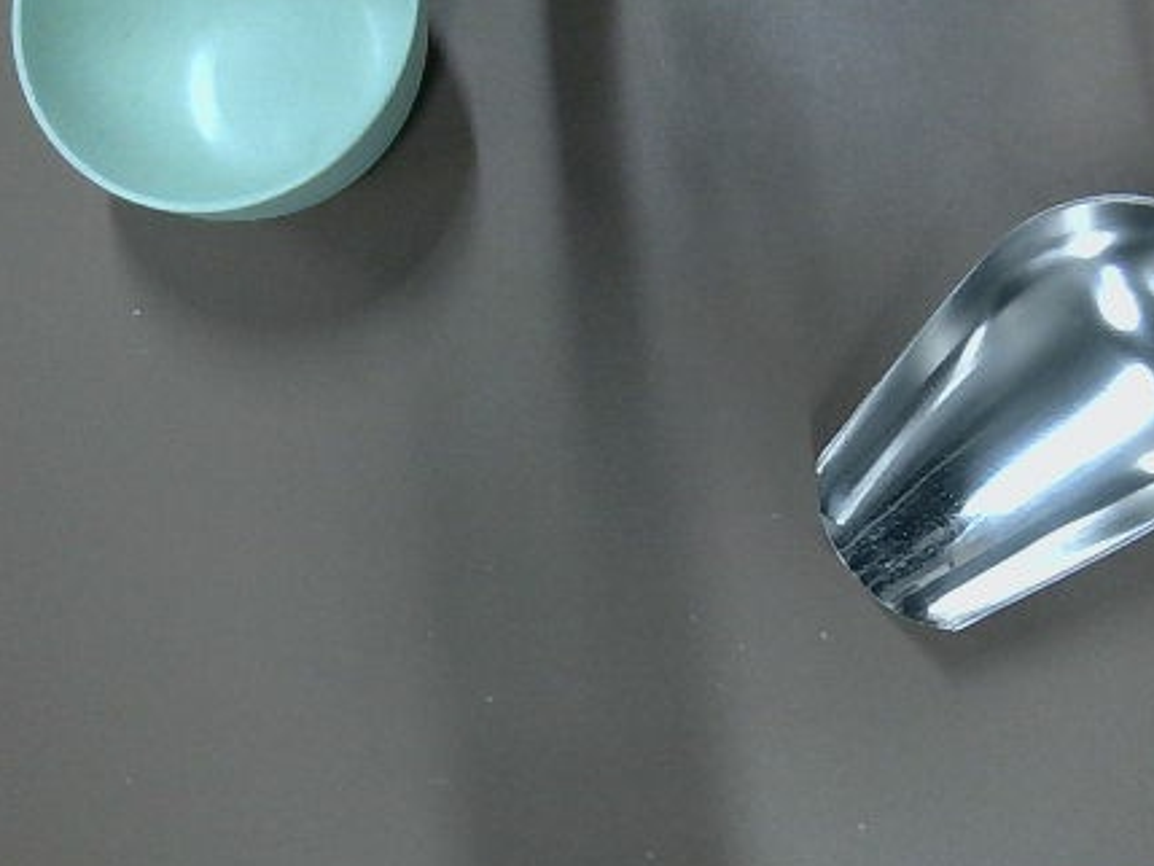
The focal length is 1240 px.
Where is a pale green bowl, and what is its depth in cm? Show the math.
Pixel: (219, 63)
Edges: (17, 63), (423, 63)
Span in the image = 423 − 17 = 406 px
Actual span ≈ 13.2 cm
Distance from the camera = focal length × actual span / span in the image = 1240 × 13.2 / 406 = 40.3 cm
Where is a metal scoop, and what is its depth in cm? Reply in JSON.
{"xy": [1093, 380], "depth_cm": 38.5}
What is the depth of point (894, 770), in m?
0.412
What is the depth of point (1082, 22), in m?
0.420
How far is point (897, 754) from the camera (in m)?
0.412
